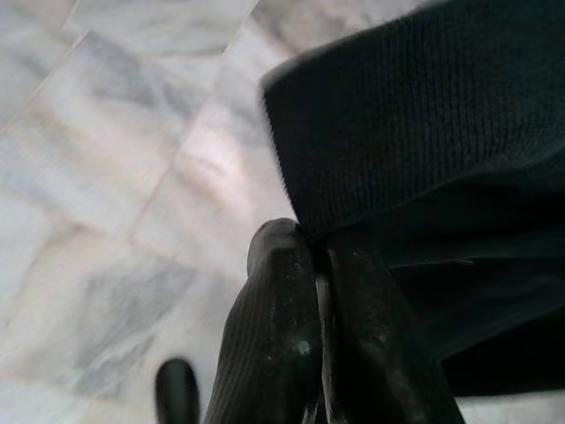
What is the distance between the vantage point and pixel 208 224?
0.679 metres

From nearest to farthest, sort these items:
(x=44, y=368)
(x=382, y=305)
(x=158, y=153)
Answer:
1. (x=382, y=305)
2. (x=44, y=368)
3. (x=158, y=153)

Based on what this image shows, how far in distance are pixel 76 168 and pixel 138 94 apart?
18.7 centimetres

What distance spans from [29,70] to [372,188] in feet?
2.585

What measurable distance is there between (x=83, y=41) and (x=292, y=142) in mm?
798

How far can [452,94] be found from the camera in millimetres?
68

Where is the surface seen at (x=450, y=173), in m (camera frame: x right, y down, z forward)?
(0.032, -0.008, 0.071)

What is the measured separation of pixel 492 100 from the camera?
6.7cm

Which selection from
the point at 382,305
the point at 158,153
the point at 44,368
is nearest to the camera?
the point at 382,305

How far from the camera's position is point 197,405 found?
1.886 ft

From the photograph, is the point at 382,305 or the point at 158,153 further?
the point at 158,153

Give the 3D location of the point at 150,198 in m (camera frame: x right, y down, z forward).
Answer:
(-0.250, -0.026, 0.657)

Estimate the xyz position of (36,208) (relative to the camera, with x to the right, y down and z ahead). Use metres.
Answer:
(-0.419, -0.007, 0.597)

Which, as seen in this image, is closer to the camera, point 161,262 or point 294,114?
point 294,114

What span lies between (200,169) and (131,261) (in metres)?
0.215

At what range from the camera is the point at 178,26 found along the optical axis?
774mm

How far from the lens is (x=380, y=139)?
0.233 ft

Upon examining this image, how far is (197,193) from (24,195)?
283 millimetres

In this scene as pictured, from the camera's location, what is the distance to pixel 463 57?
6.7cm

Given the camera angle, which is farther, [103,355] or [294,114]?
[103,355]

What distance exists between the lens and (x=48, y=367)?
1.791 feet

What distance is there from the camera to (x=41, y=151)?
2.026 ft

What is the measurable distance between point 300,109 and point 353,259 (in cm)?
3.3
